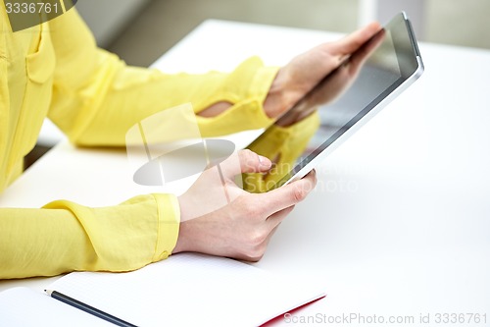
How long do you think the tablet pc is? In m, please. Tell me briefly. It's 0.24 m long.
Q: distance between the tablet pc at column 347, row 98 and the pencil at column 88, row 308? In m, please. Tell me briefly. About 0.39 m, straight-line.
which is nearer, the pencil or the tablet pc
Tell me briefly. That's the pencil.
